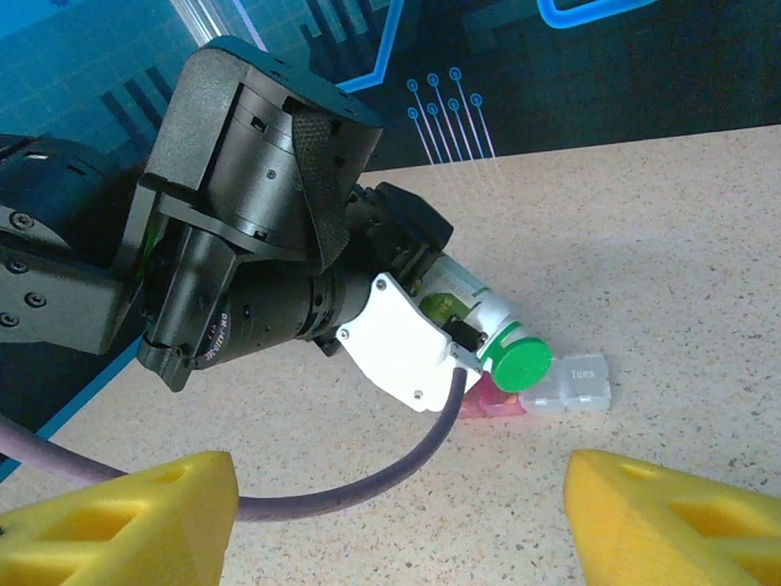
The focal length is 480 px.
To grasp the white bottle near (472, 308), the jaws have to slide right.
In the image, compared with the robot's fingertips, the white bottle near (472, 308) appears higher.
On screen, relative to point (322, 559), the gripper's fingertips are higher.
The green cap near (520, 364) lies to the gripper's right.
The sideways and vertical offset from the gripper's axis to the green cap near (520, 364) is 75 mm right and 91 mm down.
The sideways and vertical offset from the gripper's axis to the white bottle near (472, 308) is 46 mm right and 60 mm down.
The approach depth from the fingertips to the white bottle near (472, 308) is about 186 mm.
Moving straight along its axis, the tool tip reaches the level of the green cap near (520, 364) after 173 mm.
